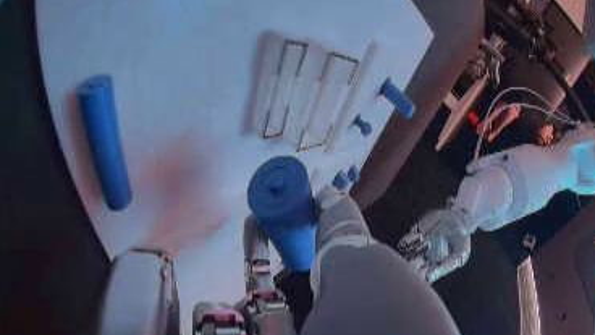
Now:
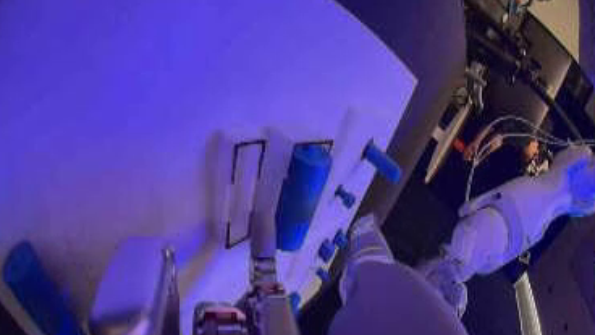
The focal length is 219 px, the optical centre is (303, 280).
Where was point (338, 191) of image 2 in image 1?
[356, 120]
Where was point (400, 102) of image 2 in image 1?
[416, 51]
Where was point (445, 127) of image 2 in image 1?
[459, 97]
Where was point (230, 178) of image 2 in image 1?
[276, 69]
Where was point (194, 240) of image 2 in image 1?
[235, 125]
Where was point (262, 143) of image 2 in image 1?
[304, 45]
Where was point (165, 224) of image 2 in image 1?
[215, 100]
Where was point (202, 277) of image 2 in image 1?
[235, 168]
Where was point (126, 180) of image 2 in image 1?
[194, 48]
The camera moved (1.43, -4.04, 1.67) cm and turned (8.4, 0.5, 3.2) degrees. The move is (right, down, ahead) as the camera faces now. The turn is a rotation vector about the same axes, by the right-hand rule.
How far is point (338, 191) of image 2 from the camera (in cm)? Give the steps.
Same point in image 1: (356, 120)
Lens distortion: too large to triangulate
Depth by eye ~ 22.0 cm
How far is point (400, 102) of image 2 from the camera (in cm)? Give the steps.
Same point in image 1: (416, 51)
Lens distortion: too large to triangulate
Depth by eye ~ 22.4 cm
